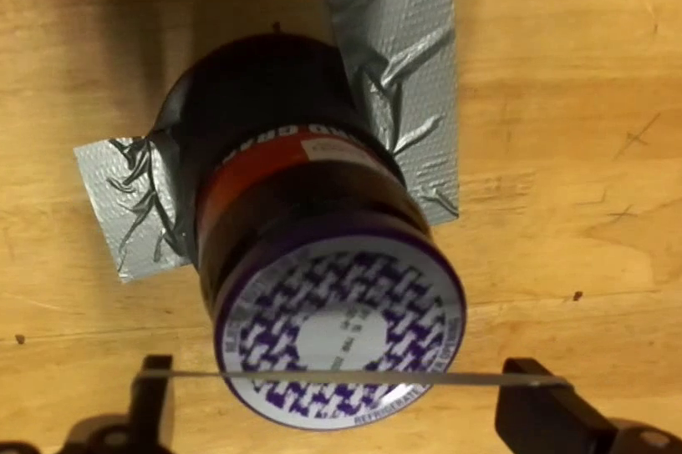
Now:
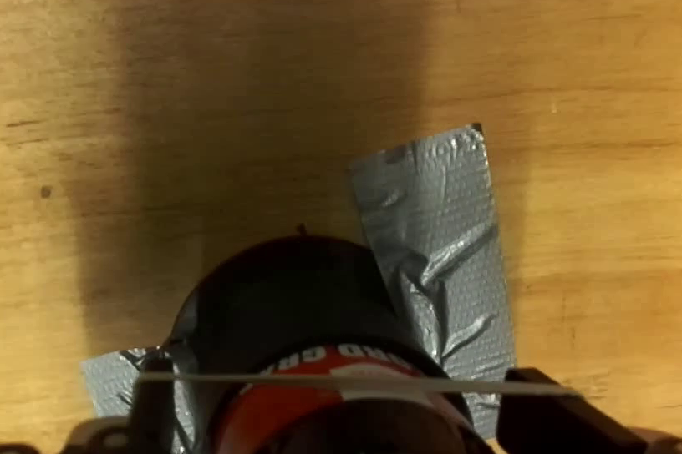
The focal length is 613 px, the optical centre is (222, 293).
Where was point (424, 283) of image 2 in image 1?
[383, 84]
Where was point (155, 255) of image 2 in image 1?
[140, 47]
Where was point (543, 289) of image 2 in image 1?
[488, 93]
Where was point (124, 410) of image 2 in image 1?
[114, 194]
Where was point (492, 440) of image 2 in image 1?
[429, 221]
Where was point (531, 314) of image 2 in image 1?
[474, 116]
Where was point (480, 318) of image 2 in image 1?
[430, 119]
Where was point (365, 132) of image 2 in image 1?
out of view
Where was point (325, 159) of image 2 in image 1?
out of view
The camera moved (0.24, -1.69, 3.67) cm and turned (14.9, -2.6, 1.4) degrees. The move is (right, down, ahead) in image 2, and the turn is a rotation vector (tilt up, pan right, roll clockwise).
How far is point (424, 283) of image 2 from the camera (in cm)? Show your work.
In image 1: (383, 84)
Lens distortion: small
Without the rotation = (383, 84) rotated by (-14.9, 2.6, -1.4) degrees = (401, 245)
Disparity in y = 245 − 283 = -38 px
Pixels from centre = 245 − 293 = -48 px
Depth = (focal length × move down − pixels from centre × move ahead) / disparity = (613 × (-1.69) − (-48) × 3.67) / (-38) = (-1035.97 − (-176.16)) / (-38) = -859.81 / (-38) = 22.6 cm
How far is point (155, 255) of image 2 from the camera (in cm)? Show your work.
In image 1: (140, 47)
Lens distortion: small
Without the rotation = (140, 47) rotated by (-14.9, 2.6, -1.4) degrees = (169, 220)
Disparity in y = 220 − 255 = -35 px
Pixels from centre = 220 − 293 = -73 px
Depth = (focal length × move down − pixels from centre × move ahead) / disparity = (613 × (-1.69) − (-73) × 3.67) / (-35) = (-1035.97 − (-267.91)) / (-35) = -768.06 / (-35) = 21.9 cm
